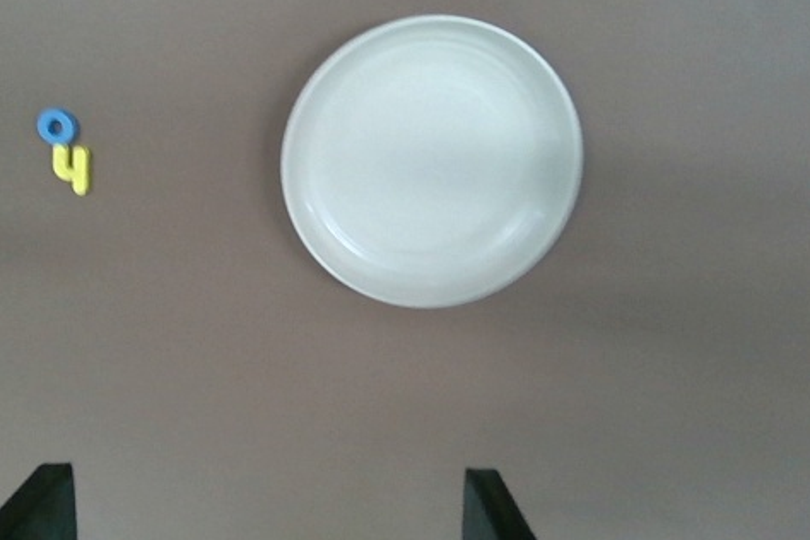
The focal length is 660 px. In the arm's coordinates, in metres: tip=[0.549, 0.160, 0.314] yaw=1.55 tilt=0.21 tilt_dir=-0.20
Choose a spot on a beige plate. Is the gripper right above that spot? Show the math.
Beige plate: pixel (436, 159)
Going straight down, the gripper lands at: (315, 186)
Gap right in the picture ≈ 0.084 m
Gap up in the picture ≈ 0.018 m
Picture right, in the arm's axes = (cos(yaw), sin(yaw)) = (cos(1.55), sin(1.55)) = (0.021, 1.000)
Picture up, in the arm's axes = (-sin(yaw), cos(yaw)) = (-1.000, 0.021)
Move = gap right * picture right + gap up * picture up = 0.084 * (0.021, 1.000) + 0.018 * (-1.000, 0.021) = (-0.016, 0.084) m
Target = tip + move = (0.549, 0.160) + (-0.016, 0.084) = (0.533, 0.244) m
Length of the move = sqrt((-0.016)^2 + 0.084^2) = 0.086 m
Lined up (within 0.02 m)? 0.086 >= 0.02, so no
